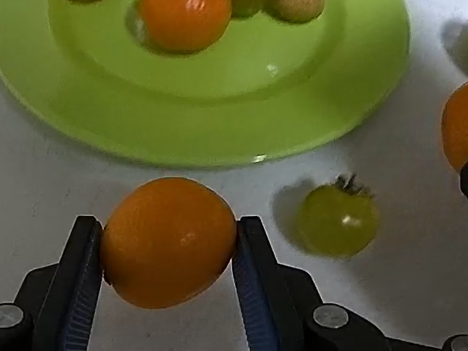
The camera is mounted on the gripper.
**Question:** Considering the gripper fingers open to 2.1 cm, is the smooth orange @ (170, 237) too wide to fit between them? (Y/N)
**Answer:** Y.

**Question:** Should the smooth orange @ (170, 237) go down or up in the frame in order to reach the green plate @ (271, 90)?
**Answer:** up

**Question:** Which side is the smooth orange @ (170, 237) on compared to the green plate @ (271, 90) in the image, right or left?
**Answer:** left

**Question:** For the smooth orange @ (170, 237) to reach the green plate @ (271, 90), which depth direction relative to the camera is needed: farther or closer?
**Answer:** farther

